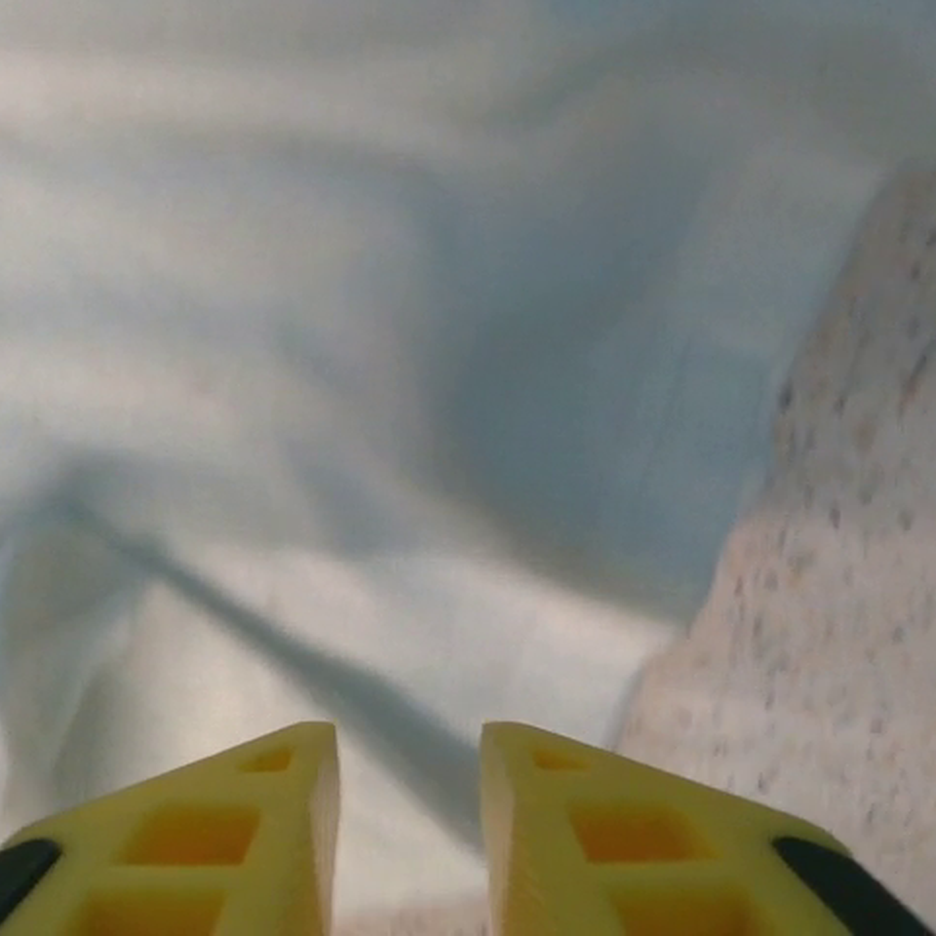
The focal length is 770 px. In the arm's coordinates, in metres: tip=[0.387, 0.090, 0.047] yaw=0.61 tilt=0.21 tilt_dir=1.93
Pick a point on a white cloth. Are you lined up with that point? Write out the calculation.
White cloth: pixel (260, 365)
Going straight down, the gripper lands at: (397, 630)
Offset right in the image ≈ -0.020 m
Offset up in the image ≈ 0.045 m
Image right, in the arm's axes = (cos(yaw), sin(yaw)) = (cos(0.61), sin(0.61)) = (0.820, 0.573)
Image up, in the arm's axes = (-sin(yaw), cos(yaw)) = (-0.573, 0.820)
Move = offset right * image right + offset up * image up = -0.020 * (0.820, 0.573) + 0.045 * (-0.573, 0.820) = (-0.042, 0.025) m
New position = tip + move = (0.387, 0.090) + (-0.042, 0.025) = (0.345, 0.115) m
Length of the move = sqrt((-0.042)^2 + 0.025^2) = 0.049 m
Lined up (within 0.02 m)? 0.049 >= 0.02, so no
